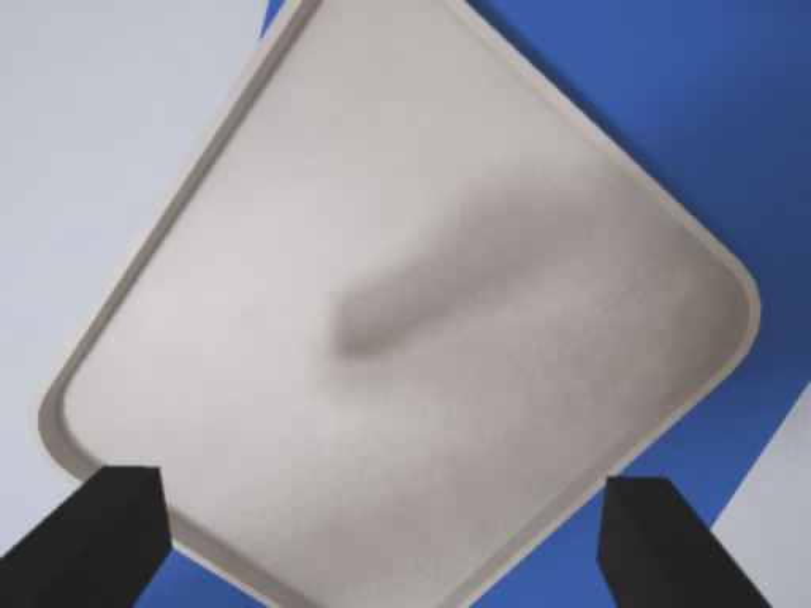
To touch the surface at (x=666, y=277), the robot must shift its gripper 3.7in to the right, 1.6in up and 2.8in forward.
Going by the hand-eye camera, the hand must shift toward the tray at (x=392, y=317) up.
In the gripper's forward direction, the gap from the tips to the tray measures 2.7in.
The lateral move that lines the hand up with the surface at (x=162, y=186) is 3.2in to the left.
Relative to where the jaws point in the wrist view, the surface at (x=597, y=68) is 4.2in up.
